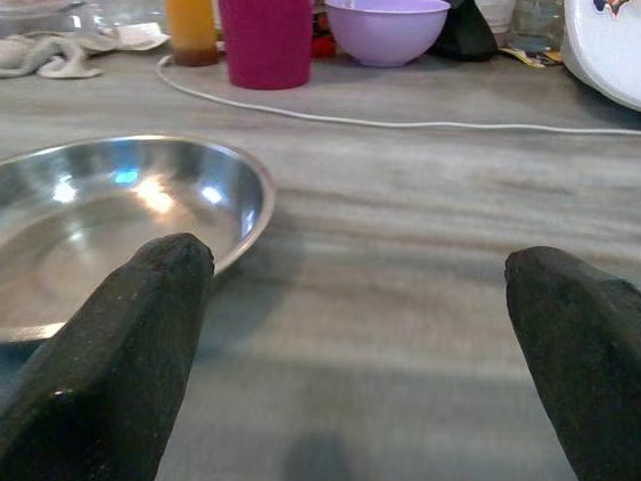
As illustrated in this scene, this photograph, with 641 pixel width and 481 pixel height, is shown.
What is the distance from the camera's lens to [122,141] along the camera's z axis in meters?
0.26

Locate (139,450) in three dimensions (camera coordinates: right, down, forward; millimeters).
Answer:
(-26, 31, 68)

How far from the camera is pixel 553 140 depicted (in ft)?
1.10

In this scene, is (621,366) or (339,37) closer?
(621,366)

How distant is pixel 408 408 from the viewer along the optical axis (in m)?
0.15

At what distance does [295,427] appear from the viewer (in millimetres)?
144

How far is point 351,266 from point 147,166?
0.13 meters

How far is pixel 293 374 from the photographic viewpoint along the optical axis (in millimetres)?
160

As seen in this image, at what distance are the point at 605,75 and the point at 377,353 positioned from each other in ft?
1.05

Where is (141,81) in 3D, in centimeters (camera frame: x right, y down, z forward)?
(-18.4, -16.4, 47.2)

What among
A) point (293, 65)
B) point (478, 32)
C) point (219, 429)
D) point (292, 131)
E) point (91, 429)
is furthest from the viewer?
point (478, 32)

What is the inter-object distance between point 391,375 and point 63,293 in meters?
0.14

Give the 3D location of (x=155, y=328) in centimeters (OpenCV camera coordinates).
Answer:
(-2.6, 1.4, 7.2)

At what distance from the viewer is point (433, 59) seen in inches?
21.37

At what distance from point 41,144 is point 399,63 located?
0.37 m

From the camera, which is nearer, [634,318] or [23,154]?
[634,318]

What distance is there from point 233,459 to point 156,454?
0.224 ft

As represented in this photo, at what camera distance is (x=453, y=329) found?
176 millimetres

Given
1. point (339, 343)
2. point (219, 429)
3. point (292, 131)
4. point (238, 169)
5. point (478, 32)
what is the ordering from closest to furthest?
point (219, 429), point (339, 343), point (238, 169), point (292, 131), point (478, 32)

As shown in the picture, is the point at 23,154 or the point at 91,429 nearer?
the point at 91,429

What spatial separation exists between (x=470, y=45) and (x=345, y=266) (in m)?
0.43

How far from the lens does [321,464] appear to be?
0.13m

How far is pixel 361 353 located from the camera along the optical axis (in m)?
0.17
